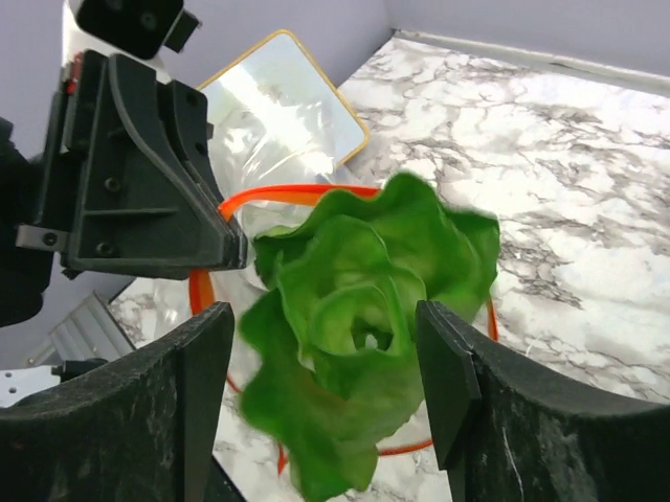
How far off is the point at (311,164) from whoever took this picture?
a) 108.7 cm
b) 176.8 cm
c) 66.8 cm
c
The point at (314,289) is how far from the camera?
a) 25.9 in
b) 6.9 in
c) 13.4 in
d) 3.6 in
b
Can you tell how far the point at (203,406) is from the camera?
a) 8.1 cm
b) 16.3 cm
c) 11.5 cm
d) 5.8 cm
c
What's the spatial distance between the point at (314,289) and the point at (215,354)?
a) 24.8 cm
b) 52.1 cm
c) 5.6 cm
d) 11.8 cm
c
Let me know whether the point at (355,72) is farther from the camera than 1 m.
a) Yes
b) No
b
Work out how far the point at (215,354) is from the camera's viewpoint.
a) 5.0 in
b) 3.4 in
a
